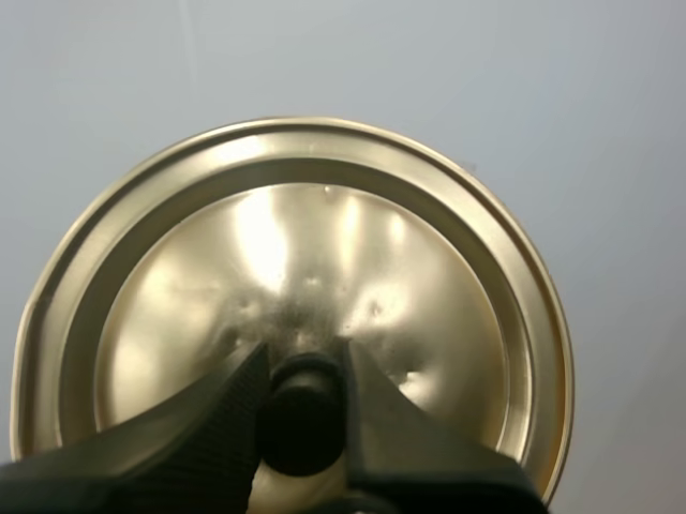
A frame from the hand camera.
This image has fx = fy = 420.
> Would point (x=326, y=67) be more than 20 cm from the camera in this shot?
Yes.
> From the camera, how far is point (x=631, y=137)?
31.2 cm.
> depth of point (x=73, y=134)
28.3 cm.
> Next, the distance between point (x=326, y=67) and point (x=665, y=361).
41.8 cm.
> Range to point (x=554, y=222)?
32.7 cm.
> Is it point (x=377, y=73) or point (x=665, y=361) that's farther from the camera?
Point (x=665, y=361).
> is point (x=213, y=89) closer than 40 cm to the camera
Yes.
